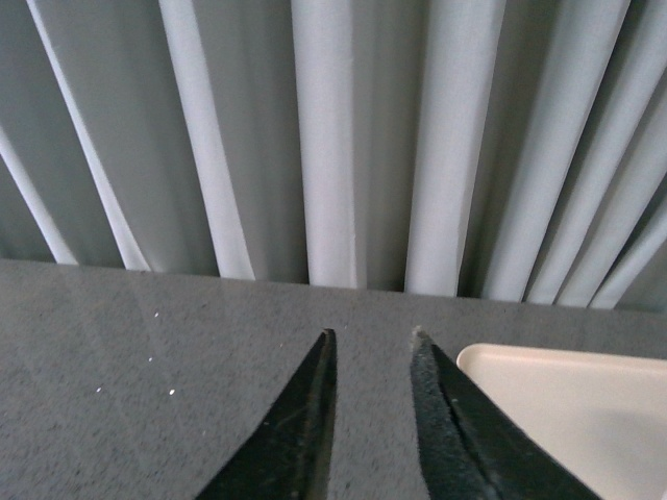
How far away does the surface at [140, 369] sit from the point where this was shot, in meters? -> It's roughly 0.444 m from the lens.
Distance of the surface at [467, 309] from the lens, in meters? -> Its depth is about 0.534 m.
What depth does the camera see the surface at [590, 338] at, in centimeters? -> The surface at [590, 338] sits about 48.8 cm away.
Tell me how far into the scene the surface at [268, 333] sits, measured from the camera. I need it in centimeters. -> 49.3 cm, roughly.
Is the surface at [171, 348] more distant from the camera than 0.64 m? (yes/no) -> no
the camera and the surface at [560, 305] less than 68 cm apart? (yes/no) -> yes
